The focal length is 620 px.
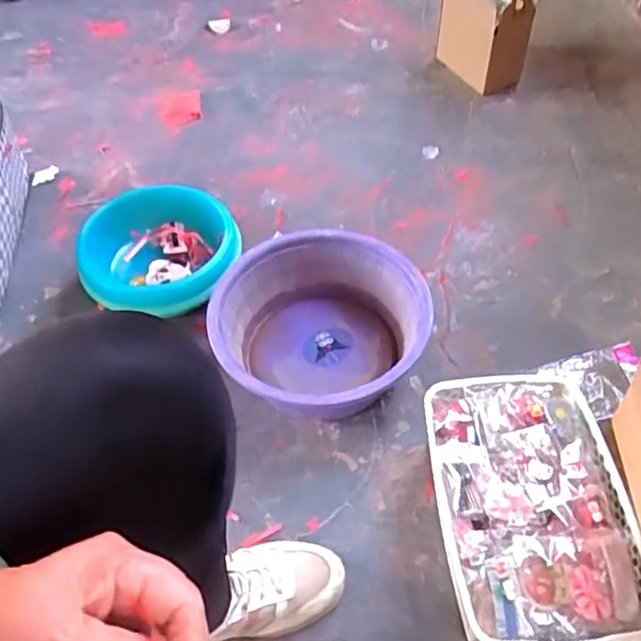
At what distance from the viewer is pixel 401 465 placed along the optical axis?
0.796 meters

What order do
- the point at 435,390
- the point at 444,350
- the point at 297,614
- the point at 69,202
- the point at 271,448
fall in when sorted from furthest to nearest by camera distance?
the point at 69,202 → the point at 444,350 → the point at 271,448 → the point at 435,390 → the point at 297,614

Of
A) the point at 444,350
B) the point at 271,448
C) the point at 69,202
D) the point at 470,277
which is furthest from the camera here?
the point at 69,202

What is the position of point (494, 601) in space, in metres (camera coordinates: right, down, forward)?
(0.171, 0.276, 0.606)

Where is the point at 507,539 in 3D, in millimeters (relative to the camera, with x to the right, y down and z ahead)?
(192, 225, 634)

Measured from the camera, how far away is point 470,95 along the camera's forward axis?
1259mm

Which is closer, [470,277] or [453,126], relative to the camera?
[470,277]

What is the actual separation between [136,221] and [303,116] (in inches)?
18.47

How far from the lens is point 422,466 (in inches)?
31.15

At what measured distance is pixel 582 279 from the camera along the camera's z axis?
974mm

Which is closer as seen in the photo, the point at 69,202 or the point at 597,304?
the point at 597,304

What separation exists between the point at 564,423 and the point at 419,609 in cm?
26.7

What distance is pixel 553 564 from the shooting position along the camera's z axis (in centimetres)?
62.0

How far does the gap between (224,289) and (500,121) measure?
714 mm

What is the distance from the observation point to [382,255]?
898 mm

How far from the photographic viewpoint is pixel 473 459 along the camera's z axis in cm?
69.4

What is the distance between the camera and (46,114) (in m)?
1.421

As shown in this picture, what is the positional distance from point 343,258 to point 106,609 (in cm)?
70.8

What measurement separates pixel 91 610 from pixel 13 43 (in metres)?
1.996

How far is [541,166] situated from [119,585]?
108.3 cm

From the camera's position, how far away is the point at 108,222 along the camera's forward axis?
0.954 m

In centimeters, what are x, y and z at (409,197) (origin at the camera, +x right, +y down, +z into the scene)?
(16.2, -22.4, 112.9)
